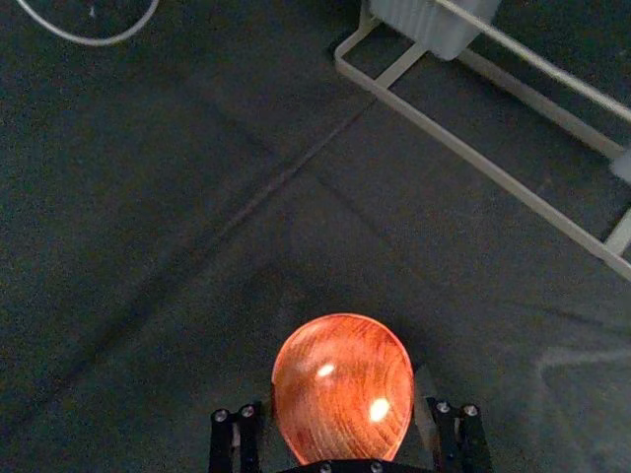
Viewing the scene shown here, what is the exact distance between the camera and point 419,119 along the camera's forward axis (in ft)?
0.788

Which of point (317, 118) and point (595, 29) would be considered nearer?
point (317, 118)

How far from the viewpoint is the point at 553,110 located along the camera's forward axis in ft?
0.799

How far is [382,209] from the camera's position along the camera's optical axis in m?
0.226

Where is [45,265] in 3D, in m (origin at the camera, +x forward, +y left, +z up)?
(0.219, 0.153, -0.016)

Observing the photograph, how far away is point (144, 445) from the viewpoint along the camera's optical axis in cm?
18.6

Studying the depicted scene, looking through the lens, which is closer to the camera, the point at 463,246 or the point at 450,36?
the point at 450,36

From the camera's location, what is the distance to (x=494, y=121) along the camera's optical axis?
0.805 ft

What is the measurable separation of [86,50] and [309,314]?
239 millimetres

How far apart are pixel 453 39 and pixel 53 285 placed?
0.823 feet

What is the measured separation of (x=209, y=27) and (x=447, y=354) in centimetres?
26.4

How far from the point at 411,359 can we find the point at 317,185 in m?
0.110

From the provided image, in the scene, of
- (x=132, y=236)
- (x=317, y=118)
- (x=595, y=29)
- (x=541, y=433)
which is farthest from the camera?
(x=595, y=29)

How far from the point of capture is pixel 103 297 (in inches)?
8.34

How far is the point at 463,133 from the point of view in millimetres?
243

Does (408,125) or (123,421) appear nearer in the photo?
(123,421)

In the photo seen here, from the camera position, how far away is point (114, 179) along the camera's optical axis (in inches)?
9.29

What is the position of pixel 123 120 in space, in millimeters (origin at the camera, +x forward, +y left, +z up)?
(249, 124, 76)

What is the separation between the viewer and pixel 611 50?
265 millimetres

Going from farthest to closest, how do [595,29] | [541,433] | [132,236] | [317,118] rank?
[595,29], [317,118], [132,236], [541,433]

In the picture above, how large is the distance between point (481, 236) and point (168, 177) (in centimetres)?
18.8

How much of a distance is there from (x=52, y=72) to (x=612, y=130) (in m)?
0.369

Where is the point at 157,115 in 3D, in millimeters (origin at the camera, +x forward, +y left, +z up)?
(250, 102, 79)
